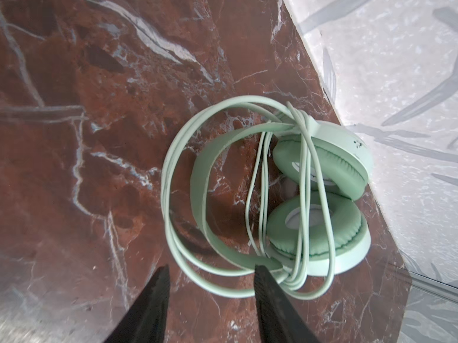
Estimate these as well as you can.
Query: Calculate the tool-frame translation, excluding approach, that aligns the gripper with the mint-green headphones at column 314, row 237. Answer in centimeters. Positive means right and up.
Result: [9.8, -5.3]
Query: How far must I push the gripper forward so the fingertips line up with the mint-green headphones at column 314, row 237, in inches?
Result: 3.0
